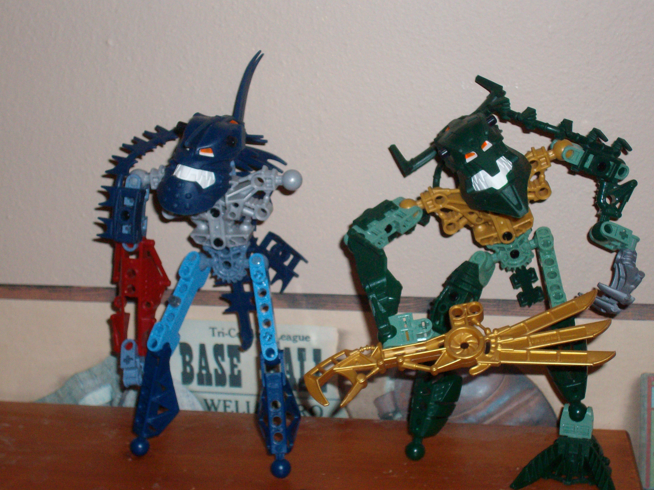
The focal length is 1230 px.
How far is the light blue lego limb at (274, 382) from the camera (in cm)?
61.4
